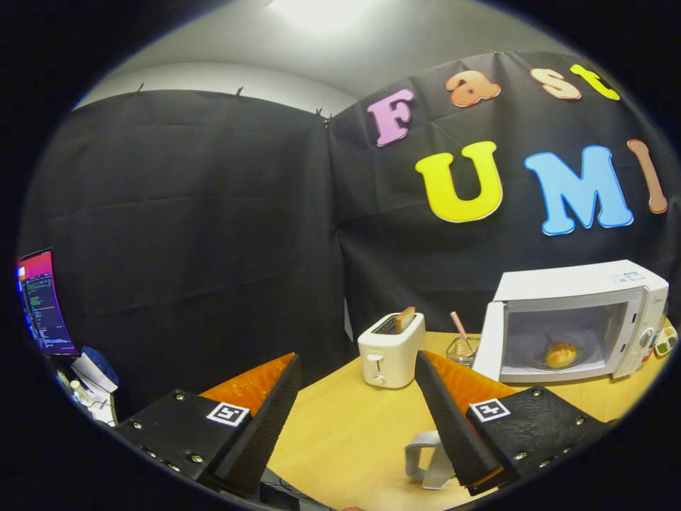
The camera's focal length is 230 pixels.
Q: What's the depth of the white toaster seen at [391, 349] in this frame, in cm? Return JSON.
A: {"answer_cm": 44.5}
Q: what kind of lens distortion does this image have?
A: strong fisheye, dark corners
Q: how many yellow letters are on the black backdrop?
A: two
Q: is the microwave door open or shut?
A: The microwave door is open.
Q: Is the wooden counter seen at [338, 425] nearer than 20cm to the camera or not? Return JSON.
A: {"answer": false}
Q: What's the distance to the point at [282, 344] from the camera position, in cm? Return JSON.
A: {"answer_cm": 82.3}
